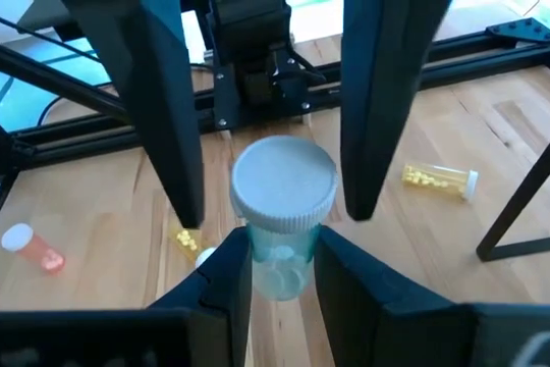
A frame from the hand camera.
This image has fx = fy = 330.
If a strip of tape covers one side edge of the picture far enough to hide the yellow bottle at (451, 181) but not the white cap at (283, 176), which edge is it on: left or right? right
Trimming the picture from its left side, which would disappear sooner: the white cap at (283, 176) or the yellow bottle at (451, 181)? the white cap
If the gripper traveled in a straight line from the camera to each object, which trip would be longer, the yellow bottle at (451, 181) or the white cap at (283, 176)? the yellow bottle
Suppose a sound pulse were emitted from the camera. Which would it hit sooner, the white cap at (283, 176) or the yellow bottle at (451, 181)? the white cap
